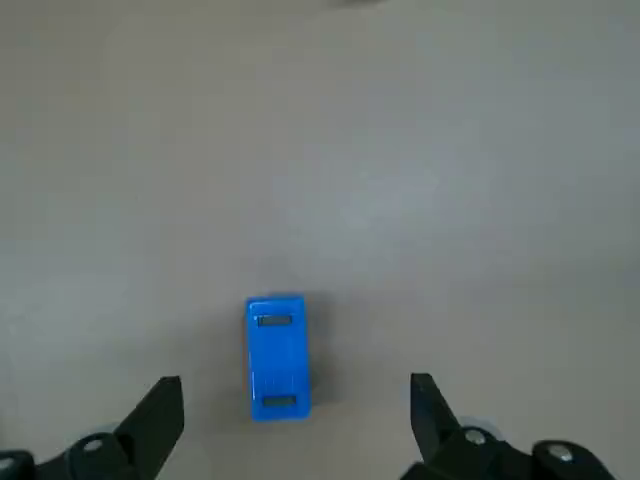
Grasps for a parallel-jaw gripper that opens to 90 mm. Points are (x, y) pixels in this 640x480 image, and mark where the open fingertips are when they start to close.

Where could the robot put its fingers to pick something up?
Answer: [[243, 355], [320, 350]]

